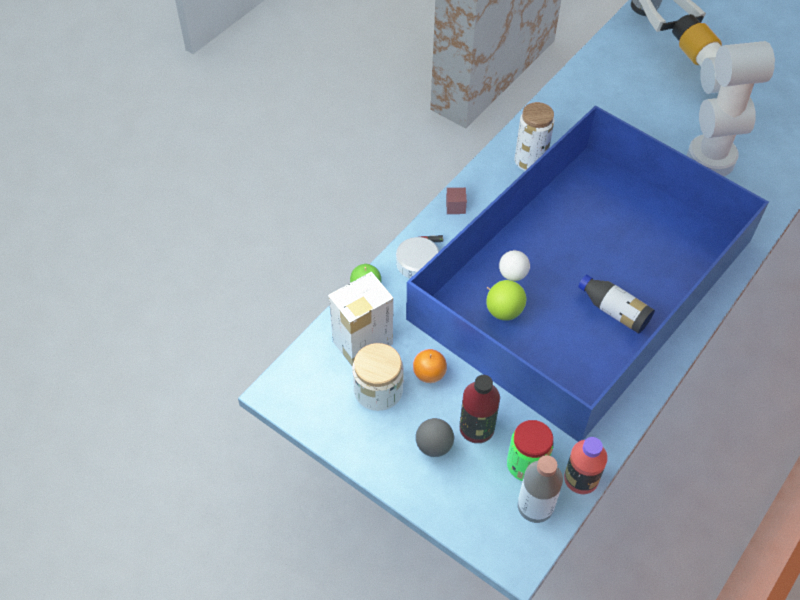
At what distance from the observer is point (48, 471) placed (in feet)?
7.959

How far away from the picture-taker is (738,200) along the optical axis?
1958 mm

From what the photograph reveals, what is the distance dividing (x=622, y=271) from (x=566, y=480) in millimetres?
476

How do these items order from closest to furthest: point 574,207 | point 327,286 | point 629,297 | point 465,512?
1. point 465,512
2. point 629,297
3. point 574,207
4. point 327,286

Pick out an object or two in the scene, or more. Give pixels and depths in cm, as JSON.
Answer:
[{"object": "jar", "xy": [378, 377], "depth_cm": 170.8}, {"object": "bottle", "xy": [617, 303], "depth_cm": 185.7}]

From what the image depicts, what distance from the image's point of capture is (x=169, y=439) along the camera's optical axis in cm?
247.9

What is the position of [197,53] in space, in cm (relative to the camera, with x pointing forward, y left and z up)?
(330.2, 66.8, 81.3)

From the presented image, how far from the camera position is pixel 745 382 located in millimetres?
2588

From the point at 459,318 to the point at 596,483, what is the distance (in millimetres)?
363

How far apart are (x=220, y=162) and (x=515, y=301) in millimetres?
1464

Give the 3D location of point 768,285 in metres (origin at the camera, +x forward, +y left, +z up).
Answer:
(2.770, -1.020, 0.040)

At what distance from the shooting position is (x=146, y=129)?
3.098 m

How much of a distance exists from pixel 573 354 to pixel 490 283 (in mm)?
217

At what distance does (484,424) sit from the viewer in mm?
1688

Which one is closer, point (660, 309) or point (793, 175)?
point (660, 309)

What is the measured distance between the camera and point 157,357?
2.617m

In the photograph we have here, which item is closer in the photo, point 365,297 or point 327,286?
point 365,297

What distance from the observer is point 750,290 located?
9.053ft
